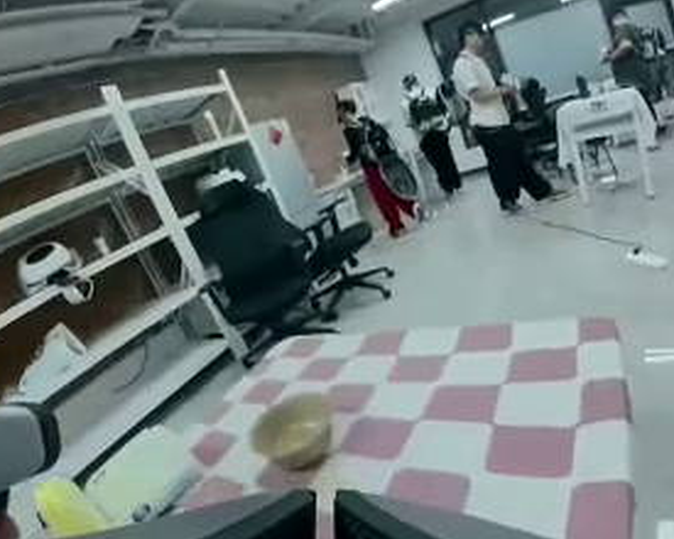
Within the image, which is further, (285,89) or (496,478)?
(285,89)

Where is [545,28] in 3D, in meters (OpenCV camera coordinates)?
(2.753, -3.258, 4.173)

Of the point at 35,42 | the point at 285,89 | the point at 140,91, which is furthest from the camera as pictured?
the point at 285,89

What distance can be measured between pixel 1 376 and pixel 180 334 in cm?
129.4

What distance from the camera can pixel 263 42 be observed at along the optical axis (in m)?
3.668

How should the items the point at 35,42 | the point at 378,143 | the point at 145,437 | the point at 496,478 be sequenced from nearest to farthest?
the point at 496,478 → the point at 145,437 → the point at 35,42 → the point at 378,143

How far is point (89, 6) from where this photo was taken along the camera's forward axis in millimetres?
1817

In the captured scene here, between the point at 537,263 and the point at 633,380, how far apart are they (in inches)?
45.69

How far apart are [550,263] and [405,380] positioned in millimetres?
1923

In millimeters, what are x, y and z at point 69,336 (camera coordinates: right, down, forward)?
(-1472, 343, 1729)

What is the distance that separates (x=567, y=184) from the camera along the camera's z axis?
10.619 ft

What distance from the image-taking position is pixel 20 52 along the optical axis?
1.775 m

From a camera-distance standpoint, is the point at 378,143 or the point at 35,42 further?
the point at 378,143

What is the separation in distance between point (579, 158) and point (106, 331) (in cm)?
362.0

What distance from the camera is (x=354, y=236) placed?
2.447m

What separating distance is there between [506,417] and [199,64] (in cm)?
393.9

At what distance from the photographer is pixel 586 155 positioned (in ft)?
10.315

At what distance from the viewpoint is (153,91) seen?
2.853 metres

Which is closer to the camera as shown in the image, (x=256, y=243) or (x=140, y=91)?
(x=256, y=243)

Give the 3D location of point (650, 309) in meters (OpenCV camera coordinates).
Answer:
(1.317, 0.137, 1.282)

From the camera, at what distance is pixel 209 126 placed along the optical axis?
105.84 inches

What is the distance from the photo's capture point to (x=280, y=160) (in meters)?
3.084

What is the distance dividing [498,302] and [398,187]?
217.6cm
